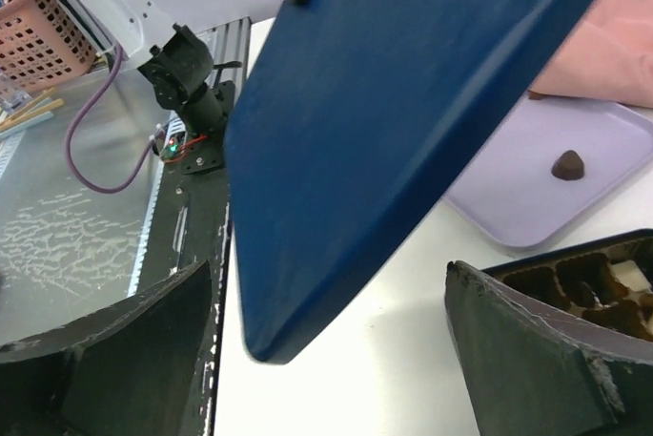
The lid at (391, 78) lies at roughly 12.4 centimeters from the camera.
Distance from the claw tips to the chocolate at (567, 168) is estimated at 37.5 centimeters.
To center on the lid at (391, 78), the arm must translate right.
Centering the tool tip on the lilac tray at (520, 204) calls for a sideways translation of 19.9 centimeters right.
